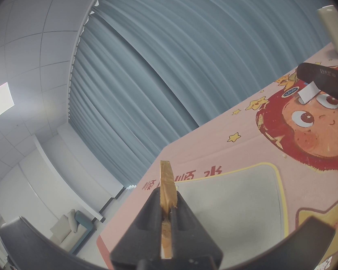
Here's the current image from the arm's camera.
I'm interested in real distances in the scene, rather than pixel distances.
> I want to know how far the point at x=194, y=93 is from the point at x=246, y=219. Write numbers in words.
ninety-seven centimetres
> Depth estimate for the point at x=119, y=194, please. Write numbers in words.
two hundred eighty centimetres
> how far between the point at x=112, y=135 and the point at x=157, y=165
Write numbers in words.
one hundred sixty-one centimetres
> Quick one: depth of the point at x=112, y=135? Write numbers in words.
one hundred seventy-six centimetres
